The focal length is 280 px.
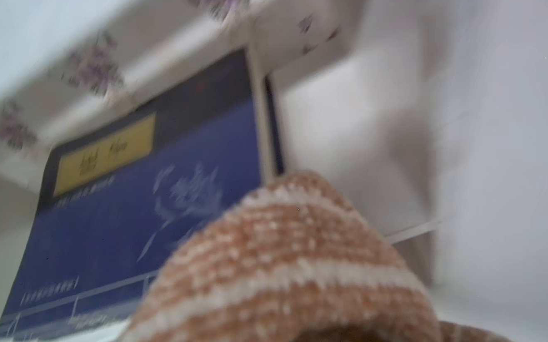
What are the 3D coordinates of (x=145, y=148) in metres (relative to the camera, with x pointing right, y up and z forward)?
(-0.081, 0.013, 0.183)

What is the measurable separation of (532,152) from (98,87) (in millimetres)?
576

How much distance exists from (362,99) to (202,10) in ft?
0.84

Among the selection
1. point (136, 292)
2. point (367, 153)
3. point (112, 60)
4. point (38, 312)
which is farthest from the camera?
point (112, 60)

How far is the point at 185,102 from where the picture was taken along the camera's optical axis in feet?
0.62

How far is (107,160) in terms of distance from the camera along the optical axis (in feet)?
0.63

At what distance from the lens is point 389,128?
11.72 inches

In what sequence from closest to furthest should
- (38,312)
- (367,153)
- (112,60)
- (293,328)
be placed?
1. (293,328)
2. (38,312)
3. (367,153)
4. (112,60)

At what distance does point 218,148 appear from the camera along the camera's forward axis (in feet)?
0.51

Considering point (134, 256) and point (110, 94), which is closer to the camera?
point (134, 256)

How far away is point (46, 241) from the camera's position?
18.1cm

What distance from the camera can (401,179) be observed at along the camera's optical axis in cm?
26.4

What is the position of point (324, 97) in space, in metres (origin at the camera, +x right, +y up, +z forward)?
(0.065, 0.088, 0.364)

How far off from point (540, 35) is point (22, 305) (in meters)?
0.47

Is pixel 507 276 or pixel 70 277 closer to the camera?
pixel 70 277

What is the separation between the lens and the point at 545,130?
0.23 metres

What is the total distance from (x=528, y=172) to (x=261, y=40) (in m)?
0.37

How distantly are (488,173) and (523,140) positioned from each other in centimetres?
4.1

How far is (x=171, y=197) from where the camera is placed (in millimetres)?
154

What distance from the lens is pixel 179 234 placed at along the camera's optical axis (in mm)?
139

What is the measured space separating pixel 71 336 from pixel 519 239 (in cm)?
29.7

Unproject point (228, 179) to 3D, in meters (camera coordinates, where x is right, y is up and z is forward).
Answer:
(-0.023, -0.004, 0.144)

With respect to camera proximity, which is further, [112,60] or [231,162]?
[112,60]
